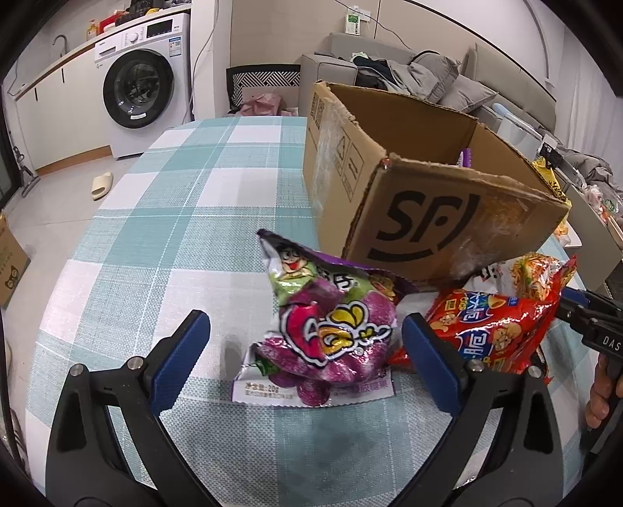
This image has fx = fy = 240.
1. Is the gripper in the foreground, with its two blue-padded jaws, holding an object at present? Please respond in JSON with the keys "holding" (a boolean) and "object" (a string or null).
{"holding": false, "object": null}
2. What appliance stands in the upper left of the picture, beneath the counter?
A front-loading washing machine
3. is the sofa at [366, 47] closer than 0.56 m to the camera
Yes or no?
no
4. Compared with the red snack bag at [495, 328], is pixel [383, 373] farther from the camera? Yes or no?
yes
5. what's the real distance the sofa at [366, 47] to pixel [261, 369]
approx 2.055 m
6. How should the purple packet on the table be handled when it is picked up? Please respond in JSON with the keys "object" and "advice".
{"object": "purple packet", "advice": "Close the jaws gently around the middle of the packet, and avoid squeezing hard enough to burst the wrapper or crush the contents."}
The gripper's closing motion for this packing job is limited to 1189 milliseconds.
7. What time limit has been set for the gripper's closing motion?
1189 milliseconds
